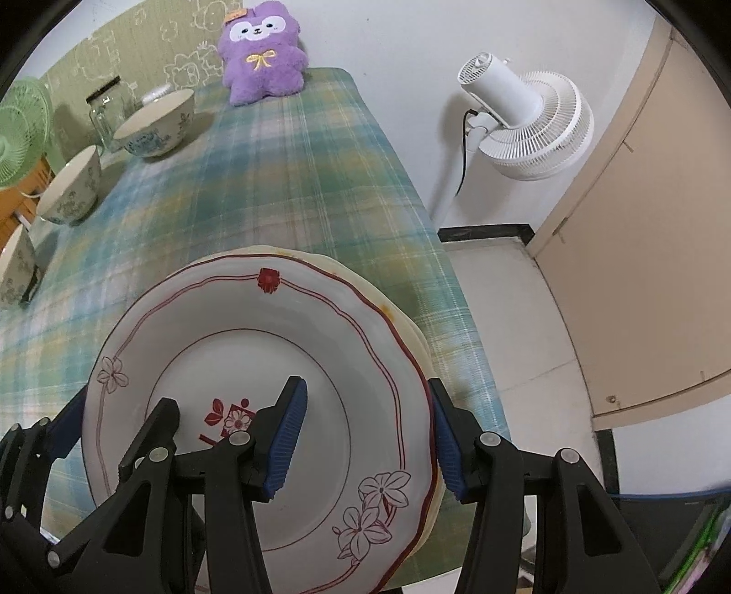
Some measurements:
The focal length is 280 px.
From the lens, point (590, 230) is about 74.9 cm away.
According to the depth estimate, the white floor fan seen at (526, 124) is 37.6 cm from the camera.
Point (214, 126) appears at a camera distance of 28.9 cm.
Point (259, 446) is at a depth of 7.3 cm.
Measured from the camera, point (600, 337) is 79.3 cm away.
